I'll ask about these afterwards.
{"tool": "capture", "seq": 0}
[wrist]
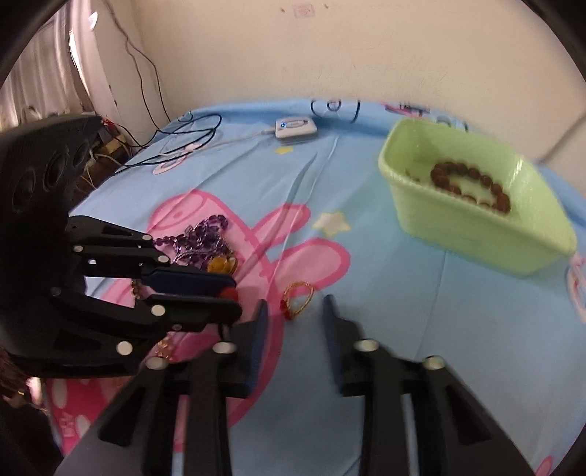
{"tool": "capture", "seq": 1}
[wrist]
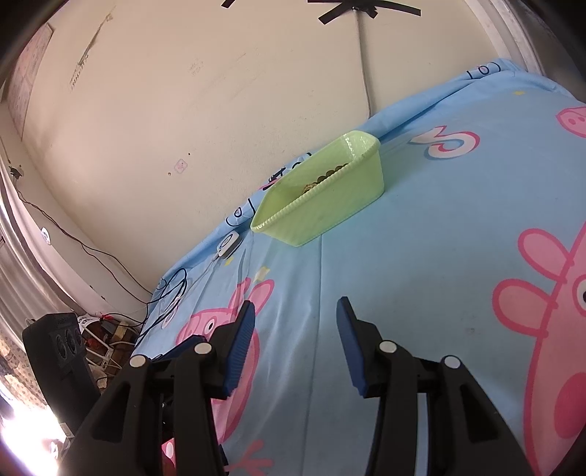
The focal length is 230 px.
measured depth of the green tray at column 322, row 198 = 8.6 in.
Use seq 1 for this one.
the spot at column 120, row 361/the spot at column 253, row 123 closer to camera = The spot at column 253, row 123.
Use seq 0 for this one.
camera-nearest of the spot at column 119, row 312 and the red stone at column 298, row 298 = The spot at column 119, row 312.
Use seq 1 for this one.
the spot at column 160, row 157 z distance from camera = 16.6 in.
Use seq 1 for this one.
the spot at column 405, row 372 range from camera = 2.5 in.
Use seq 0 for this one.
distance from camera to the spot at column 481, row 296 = 4.3 in.
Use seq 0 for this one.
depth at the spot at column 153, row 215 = 8.9 in.
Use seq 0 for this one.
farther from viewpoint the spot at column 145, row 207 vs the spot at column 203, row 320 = The spot at column 145, row 207.
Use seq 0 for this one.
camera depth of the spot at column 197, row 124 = 17.6 in.
